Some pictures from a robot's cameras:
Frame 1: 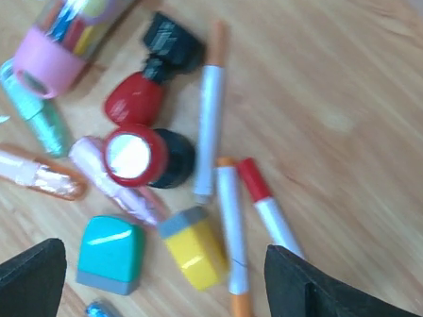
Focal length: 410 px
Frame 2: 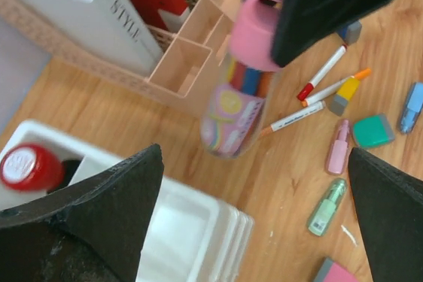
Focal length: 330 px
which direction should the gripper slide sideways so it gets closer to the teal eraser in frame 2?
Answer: Right.
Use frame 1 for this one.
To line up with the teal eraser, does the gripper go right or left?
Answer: Left.
